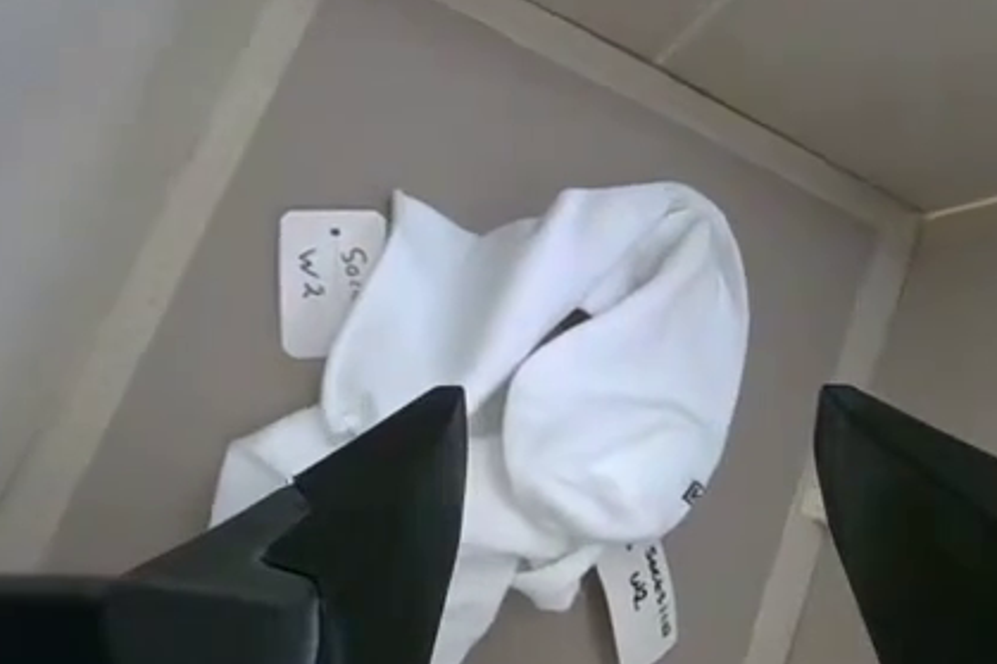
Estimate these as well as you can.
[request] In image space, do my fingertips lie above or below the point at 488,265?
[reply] below
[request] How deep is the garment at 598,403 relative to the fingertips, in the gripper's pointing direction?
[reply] about 14.2 centimeters
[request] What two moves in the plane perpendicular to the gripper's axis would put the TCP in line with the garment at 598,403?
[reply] 0.1 centimeters right; 7.6 centimeters down
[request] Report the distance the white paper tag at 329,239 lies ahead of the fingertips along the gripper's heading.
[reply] about 16.0 centimeters
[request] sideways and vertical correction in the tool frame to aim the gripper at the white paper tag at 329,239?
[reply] 9.2 centimeters left; 2.2 centimeters down
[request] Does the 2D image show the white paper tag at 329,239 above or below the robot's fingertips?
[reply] above
